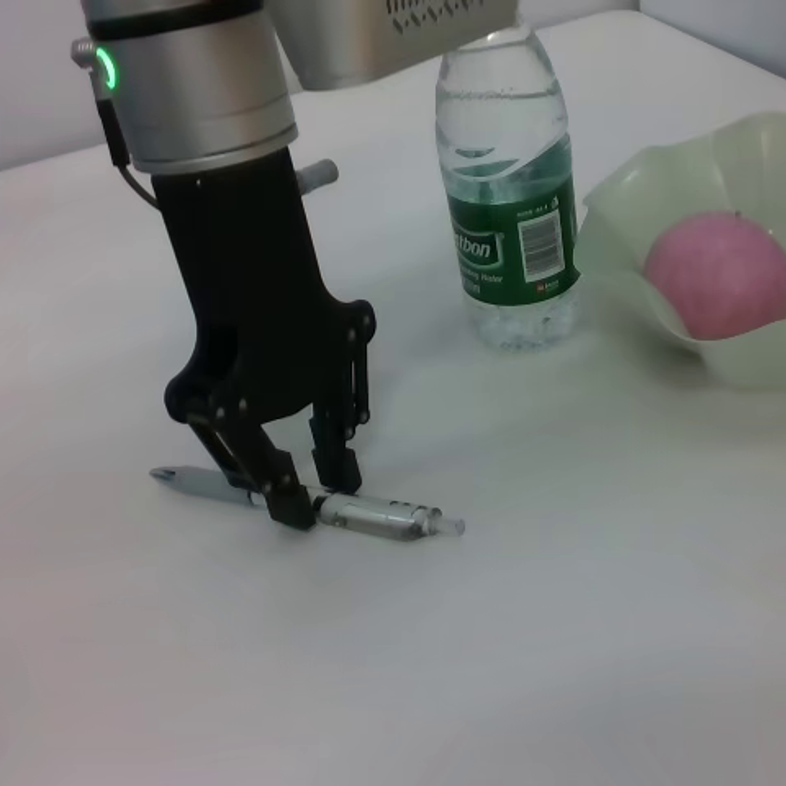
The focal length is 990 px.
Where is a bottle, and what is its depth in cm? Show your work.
Location: (503, 143)
Endpoints: (447, 196), (572, 181)
Apparent span = √((572 - 447)² + (196 - 181)²) = 126 px
Real span ≈ 5.7 cm
Depth = focal length × real span / apparent span = 990 × 5.7 / 126 = 44.8 cm
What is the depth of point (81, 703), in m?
0.350
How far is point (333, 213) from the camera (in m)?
0.642
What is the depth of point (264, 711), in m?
0.337
